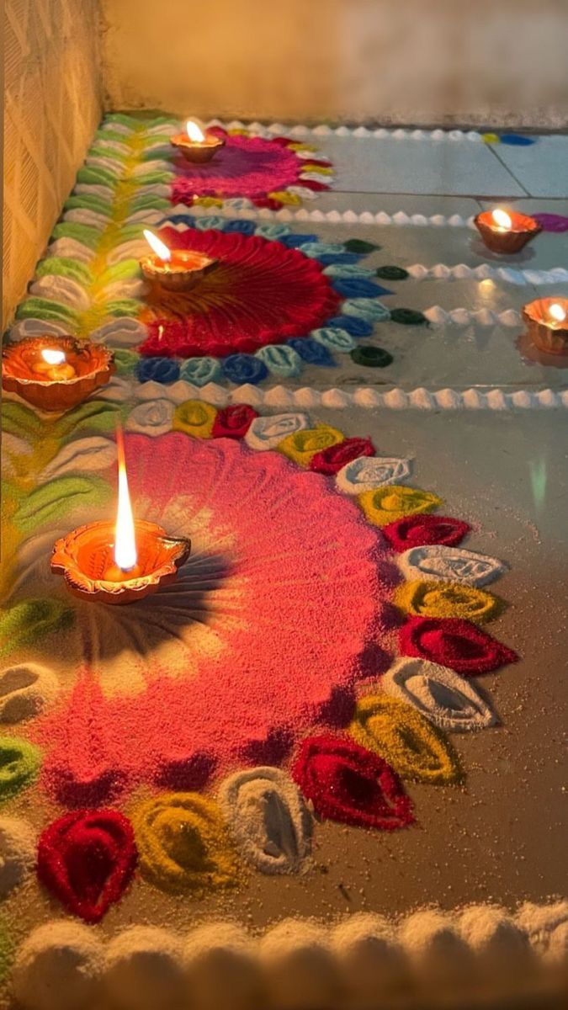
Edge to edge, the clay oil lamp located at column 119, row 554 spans 6.4 cm.
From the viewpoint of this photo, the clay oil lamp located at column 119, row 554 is 74.9 cm away.
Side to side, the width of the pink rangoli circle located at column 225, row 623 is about 20.3 cm.
